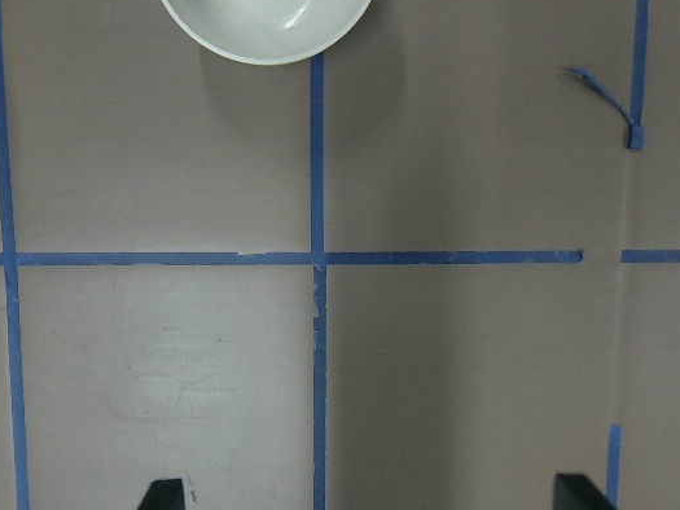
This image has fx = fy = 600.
Q: please estimate depth for the point at (630, 56)
Give it in m. Digits only.
A: 0.464
Q: What is the distance between the camera and the point at (450, 491)? Give it in m. Digits only.
A: 0.487
Q: What is the distance between the camera and the point at (122, 346)? Give it in m. Digits only.
A: 0.462
Q: depth from camera for the point at (4, 267)
Give it in m. Digits only.
A: 0.452
Q: camera to the point at (551, 466) distance pls
Give it in m. Digits only.
A: 0.489
Q: Estimate depth: the point at (307, 291). Give it in m. Digits only.
A: 0.466
Q: how far between the point at (630, 56) and the point at (122, 346)
Give it in m. Digits only.
A: 0.446
Q: Quick check: how far is the point at (551, 466) from the point at (307, 291)? Give it in m. Digits only.
A: 0.245
